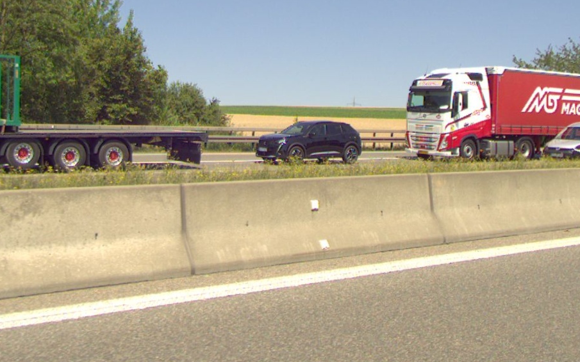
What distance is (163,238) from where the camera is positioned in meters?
5.88

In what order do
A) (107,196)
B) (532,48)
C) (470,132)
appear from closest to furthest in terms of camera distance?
(107,196) → (470,132) → (532,48)

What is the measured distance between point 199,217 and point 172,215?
304 mm

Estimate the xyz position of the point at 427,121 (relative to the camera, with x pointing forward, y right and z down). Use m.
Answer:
(27.39, 5.68, -2.48)

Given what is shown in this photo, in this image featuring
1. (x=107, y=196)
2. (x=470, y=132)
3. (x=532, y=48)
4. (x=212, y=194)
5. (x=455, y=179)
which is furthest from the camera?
(x=532, y=48)

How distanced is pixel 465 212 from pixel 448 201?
0.99 ft

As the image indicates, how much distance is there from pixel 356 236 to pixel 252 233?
1353mm

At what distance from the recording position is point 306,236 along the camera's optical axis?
684 centimetres

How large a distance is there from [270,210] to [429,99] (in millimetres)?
23140

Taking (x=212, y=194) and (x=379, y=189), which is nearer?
(x=212, y=194)

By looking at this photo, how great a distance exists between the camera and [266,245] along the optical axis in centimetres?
648

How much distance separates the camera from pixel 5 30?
110 ft

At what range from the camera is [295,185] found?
6.98m

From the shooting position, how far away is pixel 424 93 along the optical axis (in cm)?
2932

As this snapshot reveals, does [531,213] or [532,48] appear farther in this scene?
[532,48]

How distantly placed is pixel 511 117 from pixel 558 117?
3542 millimetres

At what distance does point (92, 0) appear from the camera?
42.5m

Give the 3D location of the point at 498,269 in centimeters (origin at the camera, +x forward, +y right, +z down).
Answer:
(666, 203, 82)

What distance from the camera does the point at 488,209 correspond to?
8.89 metres

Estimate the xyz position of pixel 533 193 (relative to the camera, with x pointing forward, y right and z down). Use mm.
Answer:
(9563, 3416, 142)

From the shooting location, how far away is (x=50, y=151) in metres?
16.6

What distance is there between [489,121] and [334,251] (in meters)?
23.2

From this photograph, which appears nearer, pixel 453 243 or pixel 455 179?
pixel 453 243
